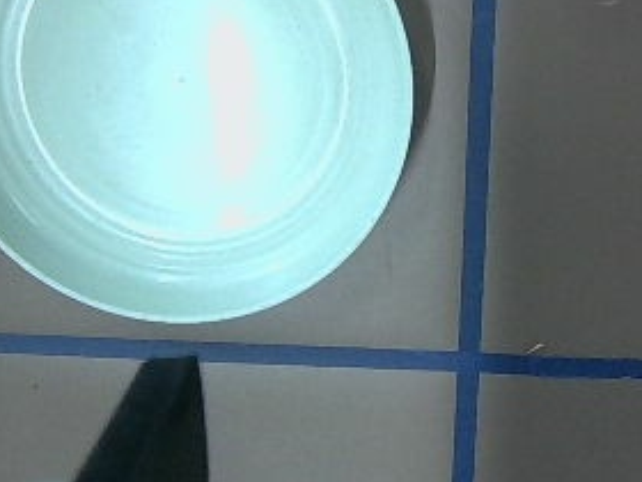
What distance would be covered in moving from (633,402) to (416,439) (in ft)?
0.326

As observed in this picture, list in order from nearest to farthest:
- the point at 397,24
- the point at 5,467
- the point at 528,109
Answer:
1. the point at 397,24
2. the point at 528,109
3. the point at 5,467

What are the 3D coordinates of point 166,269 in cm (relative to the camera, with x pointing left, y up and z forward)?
(6.4, -1.1, 46.8)

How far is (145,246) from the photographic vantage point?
46.9 centimetres

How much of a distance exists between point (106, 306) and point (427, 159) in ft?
0.479

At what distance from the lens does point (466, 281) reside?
18.42 inches

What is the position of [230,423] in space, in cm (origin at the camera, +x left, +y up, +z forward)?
(4.0, -8.2, 50.9)

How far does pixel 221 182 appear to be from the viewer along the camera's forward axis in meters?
0.459

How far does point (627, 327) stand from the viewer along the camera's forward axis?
46.5cm

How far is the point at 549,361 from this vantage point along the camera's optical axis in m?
0.476

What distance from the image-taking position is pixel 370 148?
0.435 m

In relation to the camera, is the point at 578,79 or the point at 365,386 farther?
the point at 365,386

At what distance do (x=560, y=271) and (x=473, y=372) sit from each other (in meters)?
0.061

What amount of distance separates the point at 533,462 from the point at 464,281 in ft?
0.307

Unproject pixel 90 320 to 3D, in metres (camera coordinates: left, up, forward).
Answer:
(0.101, -0.034, 0.499)

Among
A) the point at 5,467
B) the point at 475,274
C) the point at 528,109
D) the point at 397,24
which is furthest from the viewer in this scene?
the point at 5,467

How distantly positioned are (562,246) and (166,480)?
1.137 feet

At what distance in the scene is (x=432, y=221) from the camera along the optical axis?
0.460 m

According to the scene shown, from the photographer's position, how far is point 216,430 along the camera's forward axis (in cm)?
51.1

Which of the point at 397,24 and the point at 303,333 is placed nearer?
the point at 397,24

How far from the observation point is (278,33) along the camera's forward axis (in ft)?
1.423

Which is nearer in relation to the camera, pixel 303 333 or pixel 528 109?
pixel 528 109

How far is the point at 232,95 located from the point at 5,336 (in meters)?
0.157
